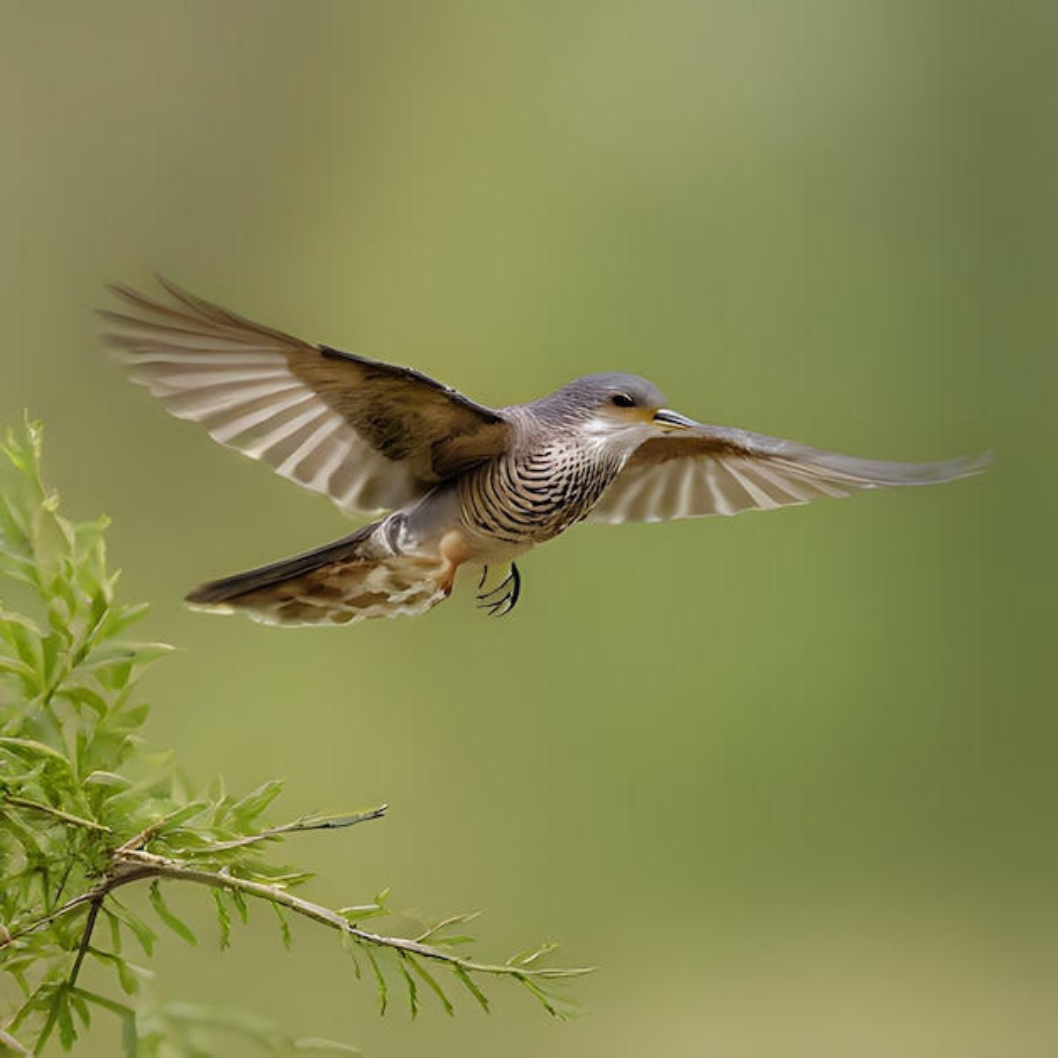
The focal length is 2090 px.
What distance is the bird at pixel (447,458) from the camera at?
117.2 cm.
